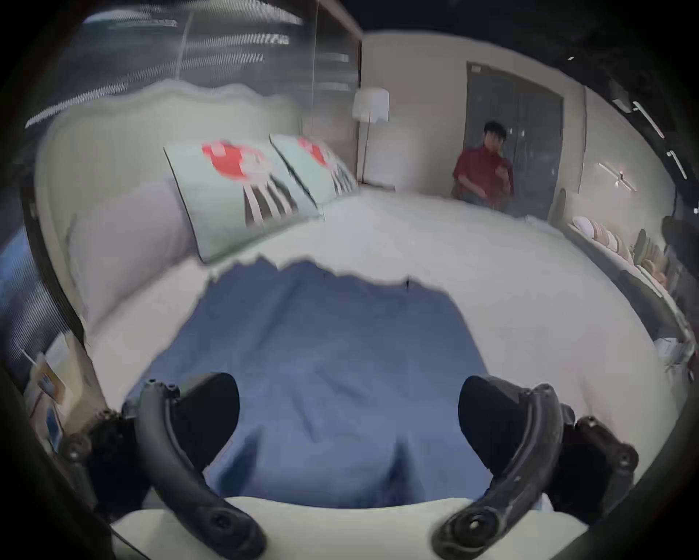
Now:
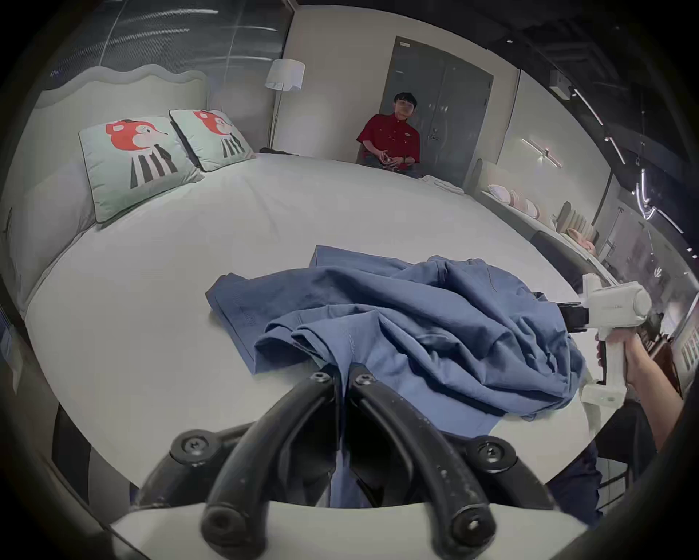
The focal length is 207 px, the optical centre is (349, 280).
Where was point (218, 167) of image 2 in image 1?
[330, 203]
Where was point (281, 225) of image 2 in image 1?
[462, 305]
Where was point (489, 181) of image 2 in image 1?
[572, 212]
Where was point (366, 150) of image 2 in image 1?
[462, 185]
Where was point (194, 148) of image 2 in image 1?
[303, 180]
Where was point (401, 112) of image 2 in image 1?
[490, 144]
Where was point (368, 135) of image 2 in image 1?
[462, 169]
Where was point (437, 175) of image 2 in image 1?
[523, 208]
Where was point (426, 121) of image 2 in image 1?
[509, 150]
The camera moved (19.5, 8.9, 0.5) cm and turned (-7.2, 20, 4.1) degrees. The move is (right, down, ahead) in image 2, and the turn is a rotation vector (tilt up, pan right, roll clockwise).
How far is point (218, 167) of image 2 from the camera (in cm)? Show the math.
Same point in image 1: (330, 203)
Lens distortion: too large to triangulate
Depth: about 70.2 cm
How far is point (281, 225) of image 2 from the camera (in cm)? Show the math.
Same point in image 1: (462, 305)
Lens distortion: too large to triangulate
Depth: about 35.7 cm
